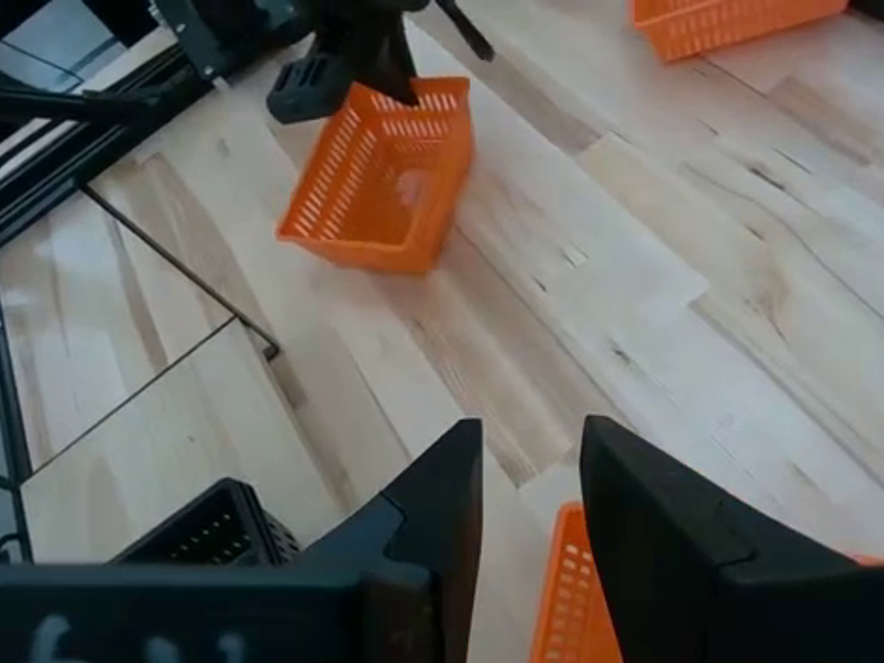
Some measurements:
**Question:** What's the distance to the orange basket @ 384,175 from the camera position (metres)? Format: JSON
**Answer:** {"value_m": 0.524}

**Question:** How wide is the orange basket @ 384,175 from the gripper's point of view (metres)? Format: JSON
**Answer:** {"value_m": 0.119}

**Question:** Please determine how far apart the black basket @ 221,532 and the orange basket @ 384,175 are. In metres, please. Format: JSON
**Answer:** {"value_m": 0.321}

